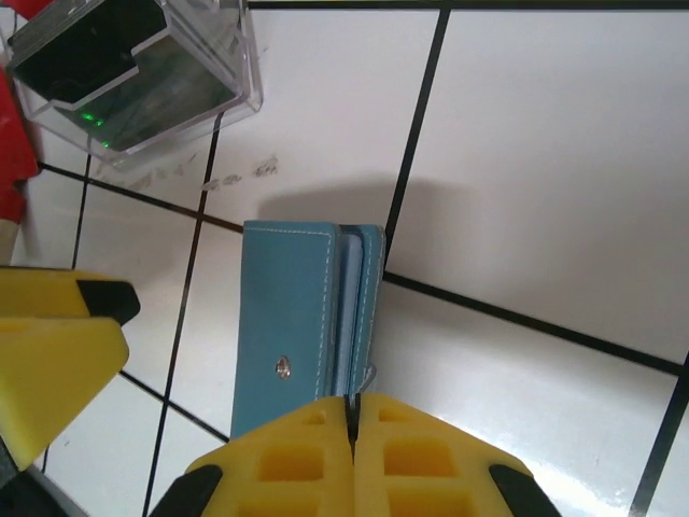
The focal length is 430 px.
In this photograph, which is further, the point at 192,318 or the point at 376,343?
the point at 192,318

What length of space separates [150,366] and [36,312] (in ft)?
0.26

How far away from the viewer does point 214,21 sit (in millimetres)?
176

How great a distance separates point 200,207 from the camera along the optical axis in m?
0.21

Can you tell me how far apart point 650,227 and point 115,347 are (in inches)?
6.54

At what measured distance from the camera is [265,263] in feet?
0.50

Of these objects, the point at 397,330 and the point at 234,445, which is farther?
the point at 397,330

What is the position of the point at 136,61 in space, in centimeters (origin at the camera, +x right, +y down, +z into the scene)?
(-8.2, -7.9, 16.5)

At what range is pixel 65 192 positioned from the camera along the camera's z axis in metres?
0.27

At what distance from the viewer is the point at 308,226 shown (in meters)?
0.13

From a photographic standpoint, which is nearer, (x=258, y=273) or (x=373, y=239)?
(x=373, y=239)

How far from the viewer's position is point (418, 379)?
158 mm

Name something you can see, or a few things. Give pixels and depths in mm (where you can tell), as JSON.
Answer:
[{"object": "card holder", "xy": [292, 312], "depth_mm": 143}, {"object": "clear plastic rack", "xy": [141, 75]}]

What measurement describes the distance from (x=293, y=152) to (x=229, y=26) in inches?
2.53

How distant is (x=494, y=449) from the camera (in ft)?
0.22

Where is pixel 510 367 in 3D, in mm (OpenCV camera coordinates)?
(56, 35, 142)

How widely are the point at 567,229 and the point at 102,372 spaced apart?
0.15 metres

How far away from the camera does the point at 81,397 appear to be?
0.399ft
